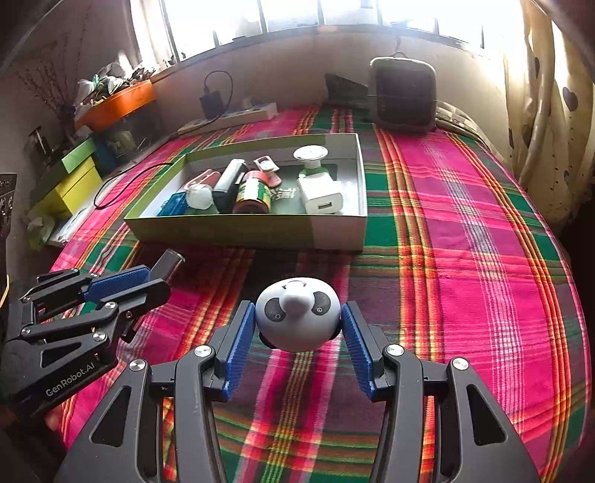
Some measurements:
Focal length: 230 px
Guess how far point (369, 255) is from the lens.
About 167 mm.
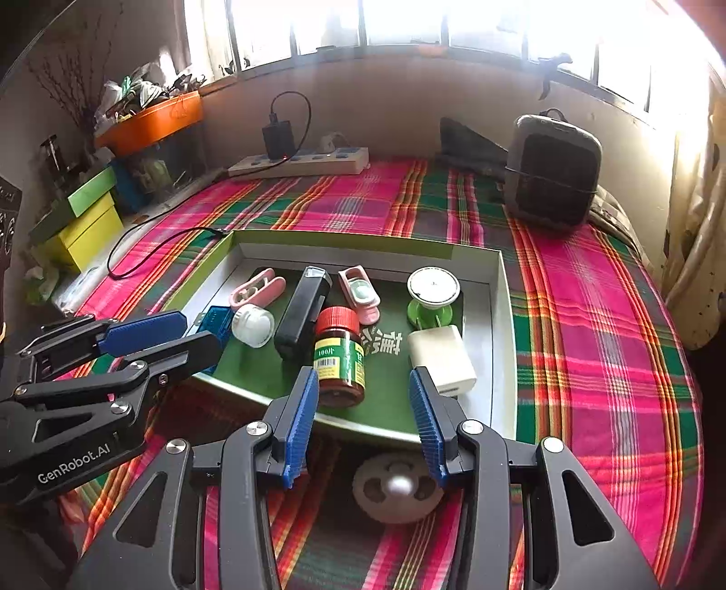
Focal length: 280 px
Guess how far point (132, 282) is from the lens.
About 273 mm.
